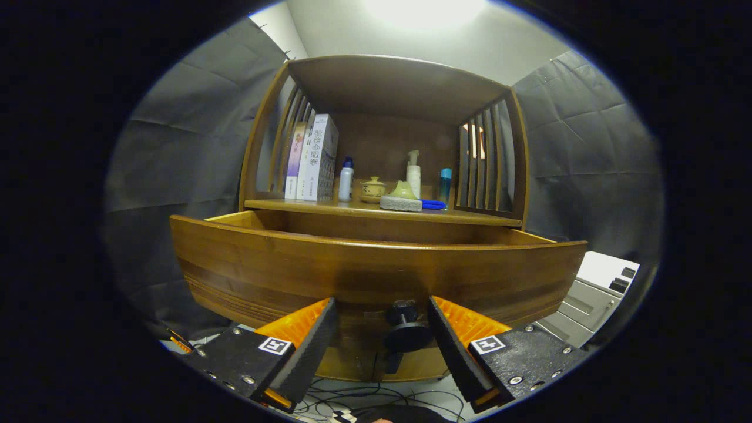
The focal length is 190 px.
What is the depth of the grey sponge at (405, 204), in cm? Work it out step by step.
True size ≈ 7.1 cm
Opposite edges: (379, 201), (421, 206)
Size in the image = √((421 − 379)² + (206 − 201)²) = 42 px
Depth = focal length × true size / size in the image = 190 × 7.1 / 42 = 32.1 cm
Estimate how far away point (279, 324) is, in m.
0.090
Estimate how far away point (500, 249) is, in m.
0.141
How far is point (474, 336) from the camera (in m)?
0.076
